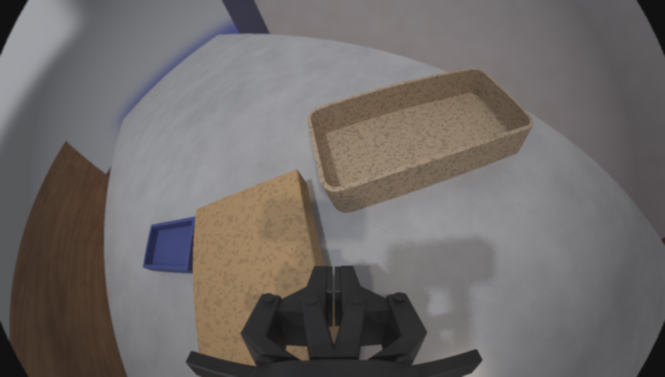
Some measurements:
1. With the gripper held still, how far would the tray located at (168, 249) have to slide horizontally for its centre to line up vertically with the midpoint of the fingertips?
0.18 m
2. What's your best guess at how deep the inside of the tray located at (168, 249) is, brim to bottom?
0.01 m
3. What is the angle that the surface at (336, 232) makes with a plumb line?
90 degrees
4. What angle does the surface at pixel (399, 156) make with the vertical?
90 degrees
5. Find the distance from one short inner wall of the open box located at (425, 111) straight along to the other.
0.17 m
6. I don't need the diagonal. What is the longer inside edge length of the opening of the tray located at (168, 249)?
0.08 m
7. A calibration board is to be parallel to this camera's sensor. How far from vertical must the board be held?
57 degrees
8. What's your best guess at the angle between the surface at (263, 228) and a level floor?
0 degrees
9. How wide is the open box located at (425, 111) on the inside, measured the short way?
0.08 m
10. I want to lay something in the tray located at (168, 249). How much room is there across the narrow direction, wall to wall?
0.04 m
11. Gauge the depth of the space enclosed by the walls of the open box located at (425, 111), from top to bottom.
0.03 m
